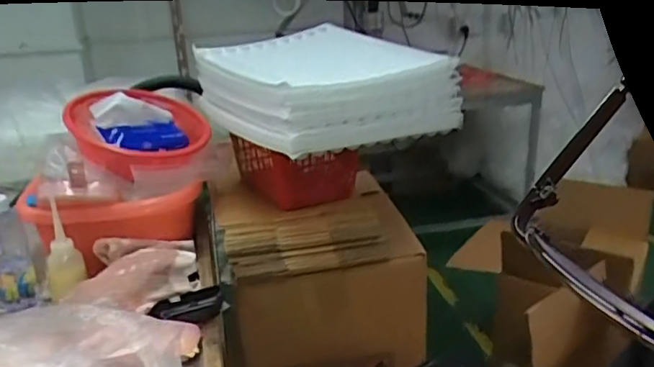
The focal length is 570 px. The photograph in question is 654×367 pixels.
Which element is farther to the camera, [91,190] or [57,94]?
[57,94]

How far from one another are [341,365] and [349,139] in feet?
1.345

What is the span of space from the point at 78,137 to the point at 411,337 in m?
0.632

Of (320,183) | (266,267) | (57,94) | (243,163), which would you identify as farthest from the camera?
(57,94)

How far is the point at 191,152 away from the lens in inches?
35.29

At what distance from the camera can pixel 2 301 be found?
2.799ft

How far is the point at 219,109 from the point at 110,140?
183mm

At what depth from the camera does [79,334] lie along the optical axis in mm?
568

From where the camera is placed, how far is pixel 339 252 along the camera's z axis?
2.960 feet

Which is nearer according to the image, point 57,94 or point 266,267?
point 266,267

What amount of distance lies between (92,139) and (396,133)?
453 mm

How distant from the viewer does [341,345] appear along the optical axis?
963mm

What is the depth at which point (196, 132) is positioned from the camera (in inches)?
42.35

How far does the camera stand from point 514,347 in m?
1.433

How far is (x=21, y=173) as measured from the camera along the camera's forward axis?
125.7cm

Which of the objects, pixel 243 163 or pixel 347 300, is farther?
pixel 243 163

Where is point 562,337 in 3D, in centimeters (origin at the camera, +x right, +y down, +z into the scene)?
(49.4, 32.4, 120.4)

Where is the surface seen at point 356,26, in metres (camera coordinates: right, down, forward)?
(0.116, -0.626, 2.285)

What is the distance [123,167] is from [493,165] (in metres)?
2.087

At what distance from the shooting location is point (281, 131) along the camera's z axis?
766 millimetres

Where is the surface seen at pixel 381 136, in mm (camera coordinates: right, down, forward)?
(78, -68, 829)

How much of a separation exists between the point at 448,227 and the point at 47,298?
150.1 centimetres

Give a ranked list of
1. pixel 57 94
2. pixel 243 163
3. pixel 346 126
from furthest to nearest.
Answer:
pixel 57 94
pixel 243 163
pixel 346 126
